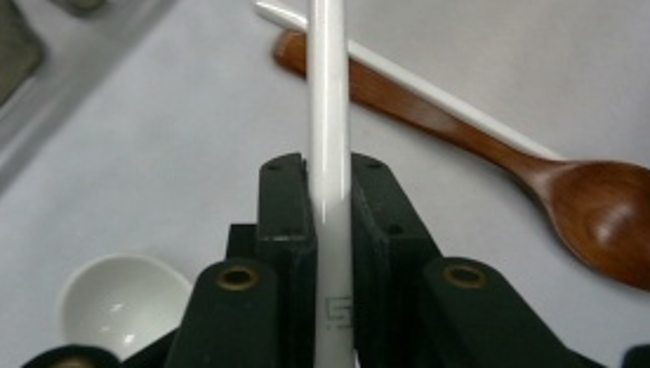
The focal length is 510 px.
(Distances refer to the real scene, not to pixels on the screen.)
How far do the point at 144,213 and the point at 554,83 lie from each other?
0.174 meters

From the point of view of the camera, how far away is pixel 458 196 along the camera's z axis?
0.202 meters

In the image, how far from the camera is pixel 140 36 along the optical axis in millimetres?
200

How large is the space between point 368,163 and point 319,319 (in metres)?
0.033

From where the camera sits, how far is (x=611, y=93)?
0.728ft

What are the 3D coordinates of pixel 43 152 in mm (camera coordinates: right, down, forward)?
(-107, -12, 183)

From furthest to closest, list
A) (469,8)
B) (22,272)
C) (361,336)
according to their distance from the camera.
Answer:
(469,8), (22,272), (361,336)

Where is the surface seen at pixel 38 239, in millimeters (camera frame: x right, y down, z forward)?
(-104, 20, 176)

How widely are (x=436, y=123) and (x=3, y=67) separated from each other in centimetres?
16.1

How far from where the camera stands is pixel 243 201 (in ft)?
0.623

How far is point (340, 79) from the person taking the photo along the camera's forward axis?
10.2 cm

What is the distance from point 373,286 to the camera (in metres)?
0.080

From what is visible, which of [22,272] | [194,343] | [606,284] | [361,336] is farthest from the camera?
[606,284]

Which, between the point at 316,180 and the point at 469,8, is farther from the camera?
the point at 469,8

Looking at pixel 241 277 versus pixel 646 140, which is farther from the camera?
pixel 646 140

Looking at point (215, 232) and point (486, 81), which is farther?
point (486, 81)

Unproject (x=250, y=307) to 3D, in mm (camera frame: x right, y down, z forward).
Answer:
(-10, 16, 65)

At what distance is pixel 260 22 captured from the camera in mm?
209

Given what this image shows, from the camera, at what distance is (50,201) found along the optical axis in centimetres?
17.9

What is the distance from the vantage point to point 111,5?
0.659 feet

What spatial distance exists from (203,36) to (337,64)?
0.391 feet

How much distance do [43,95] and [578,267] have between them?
21.5cm

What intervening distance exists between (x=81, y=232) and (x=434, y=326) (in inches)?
5.93
